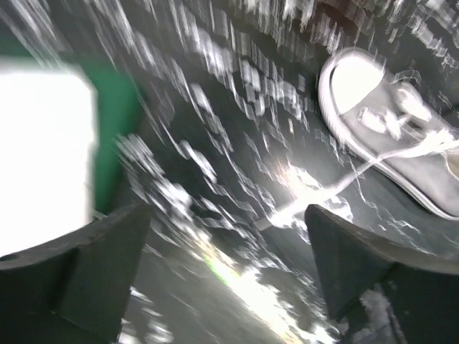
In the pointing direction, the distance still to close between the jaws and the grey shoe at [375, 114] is 178 mm.
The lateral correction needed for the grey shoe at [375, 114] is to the right.
